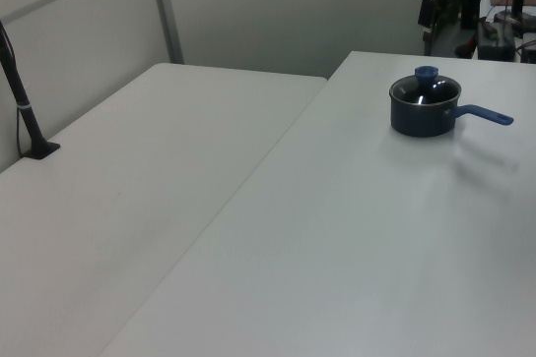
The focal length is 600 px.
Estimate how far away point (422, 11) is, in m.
1.170
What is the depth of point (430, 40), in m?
1.226
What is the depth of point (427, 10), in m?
1.162
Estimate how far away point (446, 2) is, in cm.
117.6
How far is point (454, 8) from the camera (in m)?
1.253
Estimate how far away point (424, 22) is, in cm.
118.2
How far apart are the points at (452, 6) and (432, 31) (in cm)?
9.5
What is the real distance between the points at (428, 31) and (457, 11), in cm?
10.0
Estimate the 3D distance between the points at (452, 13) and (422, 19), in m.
0.118
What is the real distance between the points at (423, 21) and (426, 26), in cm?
1.2
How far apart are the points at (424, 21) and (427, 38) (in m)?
0.045
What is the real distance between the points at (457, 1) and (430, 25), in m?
0.097
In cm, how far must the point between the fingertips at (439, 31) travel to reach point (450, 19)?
4.5
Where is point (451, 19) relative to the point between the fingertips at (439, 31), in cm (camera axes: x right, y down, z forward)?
2.8, -3.2, 1.5
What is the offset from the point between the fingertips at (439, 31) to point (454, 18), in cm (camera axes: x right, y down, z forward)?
3.3, -3.2, 0.9
